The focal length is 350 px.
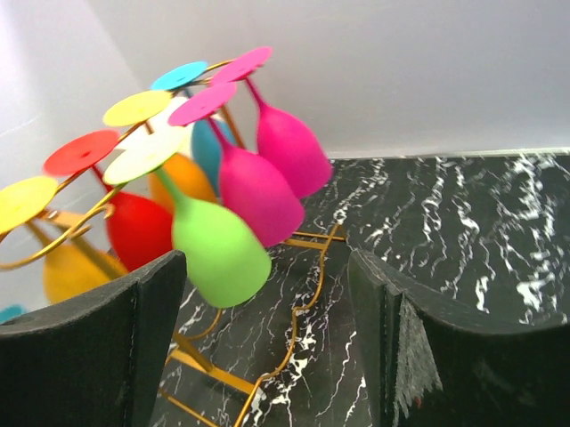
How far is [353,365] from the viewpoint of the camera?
1.449 ft

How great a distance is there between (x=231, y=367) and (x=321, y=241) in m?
0.255

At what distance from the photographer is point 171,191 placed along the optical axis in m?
0.311

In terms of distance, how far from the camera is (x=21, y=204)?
29.4cm

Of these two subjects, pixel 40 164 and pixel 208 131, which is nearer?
pixel 208 131

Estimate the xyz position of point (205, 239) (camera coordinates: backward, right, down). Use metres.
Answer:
(-0.317, -0.073, 0.021)

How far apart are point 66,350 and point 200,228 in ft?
0.839

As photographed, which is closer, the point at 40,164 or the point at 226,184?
the point at 226,184

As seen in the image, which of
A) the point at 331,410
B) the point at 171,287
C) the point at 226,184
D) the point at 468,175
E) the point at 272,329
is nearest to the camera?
the point at 171,287

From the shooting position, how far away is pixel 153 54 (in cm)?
86.2

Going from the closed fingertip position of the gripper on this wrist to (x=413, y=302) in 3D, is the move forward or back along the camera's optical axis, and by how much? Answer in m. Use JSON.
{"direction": "back", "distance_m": 0.064}

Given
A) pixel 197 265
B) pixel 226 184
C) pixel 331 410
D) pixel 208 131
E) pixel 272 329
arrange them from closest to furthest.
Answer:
pixel 197 265, pixel 226 184, pixel 331 410, pixel 208 131, pixel 272 329

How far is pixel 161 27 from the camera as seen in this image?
0.793m

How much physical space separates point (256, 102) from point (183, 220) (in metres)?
0.171

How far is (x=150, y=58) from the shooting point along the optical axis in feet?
2.864

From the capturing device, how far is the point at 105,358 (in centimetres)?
7.8

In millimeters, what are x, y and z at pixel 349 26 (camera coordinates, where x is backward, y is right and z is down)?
(-619, 114, -340)

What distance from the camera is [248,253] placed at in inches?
13.49

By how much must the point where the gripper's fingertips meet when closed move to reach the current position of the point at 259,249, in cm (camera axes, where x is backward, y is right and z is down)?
(-21.2, -1.9, 1.7)

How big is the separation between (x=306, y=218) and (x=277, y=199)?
310mm

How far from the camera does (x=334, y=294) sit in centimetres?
53.0

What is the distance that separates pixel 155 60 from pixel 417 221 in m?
0.737

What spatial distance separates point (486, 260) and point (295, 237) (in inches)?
12.30

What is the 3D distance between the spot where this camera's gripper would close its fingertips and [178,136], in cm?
17.8

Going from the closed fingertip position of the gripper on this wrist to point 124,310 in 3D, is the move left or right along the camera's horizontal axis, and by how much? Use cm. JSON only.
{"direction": "left", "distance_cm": 3.3}

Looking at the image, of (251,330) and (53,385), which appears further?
(251,330)

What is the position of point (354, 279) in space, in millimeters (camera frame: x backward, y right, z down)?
(-138, 27, 25)
